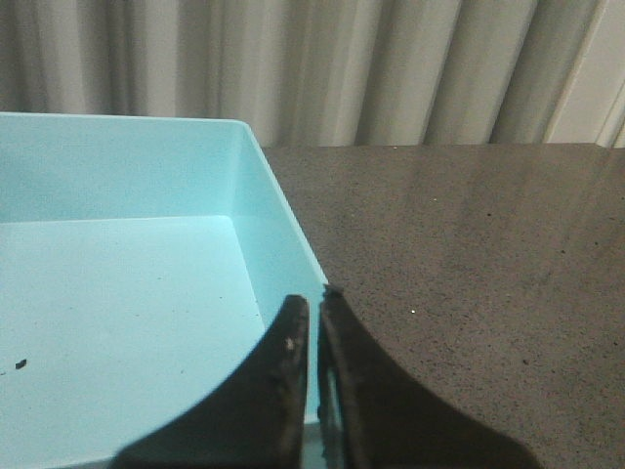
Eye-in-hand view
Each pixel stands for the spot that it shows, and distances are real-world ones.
| Euclidean distance the spot at (99, 220) to the spot at (50, 439) | 20.8 centimeters |
| sensor-to-spot at (181, 92) distance | 59.8 centimeters |
| the spot at (99, 220) vs the spot at (50, 439) closest | The spot at (50, 439) |
| the spot at (477, 203) camera depth | 63.0 centimeters |
| deeper object, the spot at (190, 318) vs the spot at (187, 197) | The spot at (187, 197) |
